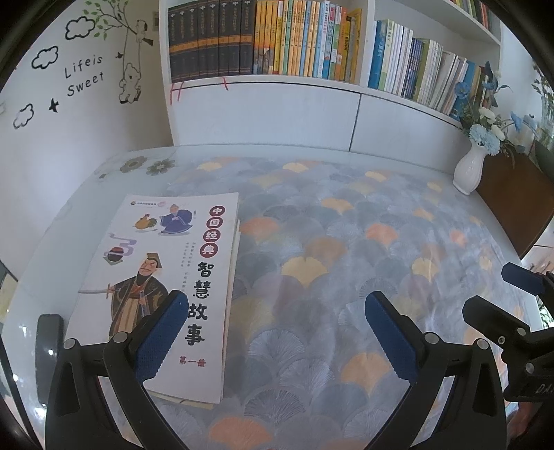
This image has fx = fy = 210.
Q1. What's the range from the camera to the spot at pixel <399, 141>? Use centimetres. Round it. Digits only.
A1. 48

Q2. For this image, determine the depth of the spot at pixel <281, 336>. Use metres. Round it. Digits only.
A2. 0.20

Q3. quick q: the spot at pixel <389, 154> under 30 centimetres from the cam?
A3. No.

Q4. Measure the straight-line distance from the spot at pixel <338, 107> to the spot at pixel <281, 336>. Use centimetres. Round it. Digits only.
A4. 50

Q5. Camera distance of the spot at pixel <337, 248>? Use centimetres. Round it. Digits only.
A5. 28

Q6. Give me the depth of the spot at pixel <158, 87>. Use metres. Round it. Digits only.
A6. 1.65

